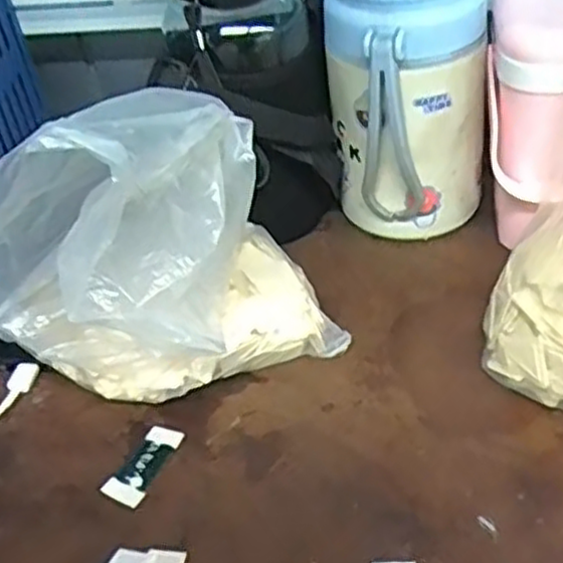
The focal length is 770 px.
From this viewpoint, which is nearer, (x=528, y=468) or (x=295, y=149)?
(x=528, y=468)

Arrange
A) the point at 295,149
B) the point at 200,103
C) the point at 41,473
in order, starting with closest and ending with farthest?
the point at 200,103 < the point at 41,473 < the point at 295,149

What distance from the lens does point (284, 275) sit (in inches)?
17.31

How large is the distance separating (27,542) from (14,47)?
320mm

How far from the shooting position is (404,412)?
407 millimetres

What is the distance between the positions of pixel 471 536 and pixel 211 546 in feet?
0.39

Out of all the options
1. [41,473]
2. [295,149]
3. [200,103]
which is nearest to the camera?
[200,103]

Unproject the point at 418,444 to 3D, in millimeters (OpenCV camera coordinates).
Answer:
(69, 83, 392)

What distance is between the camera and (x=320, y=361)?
43.7 centimetres

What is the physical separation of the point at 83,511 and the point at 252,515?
0.08 m

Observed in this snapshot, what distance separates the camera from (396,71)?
42.1 centimetres

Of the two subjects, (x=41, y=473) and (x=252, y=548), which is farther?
(x=41, y=473)

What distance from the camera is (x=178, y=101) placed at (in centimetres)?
33.8

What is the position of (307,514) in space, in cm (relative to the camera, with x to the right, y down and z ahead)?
(1.2, 10.9, 36.9)

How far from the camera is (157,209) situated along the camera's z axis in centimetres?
33.9

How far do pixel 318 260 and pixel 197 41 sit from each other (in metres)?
0.16

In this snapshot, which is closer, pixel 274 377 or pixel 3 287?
pixel 3 287

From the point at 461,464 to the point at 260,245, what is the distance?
0.17 meters

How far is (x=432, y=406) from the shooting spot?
40.8cm

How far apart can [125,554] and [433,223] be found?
27.0 centimetres

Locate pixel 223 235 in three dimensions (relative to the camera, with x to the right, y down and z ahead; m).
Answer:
(-0.027, -0.021, 0.361)

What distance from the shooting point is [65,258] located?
321 millimetres

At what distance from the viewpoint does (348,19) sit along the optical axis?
0.43 metres
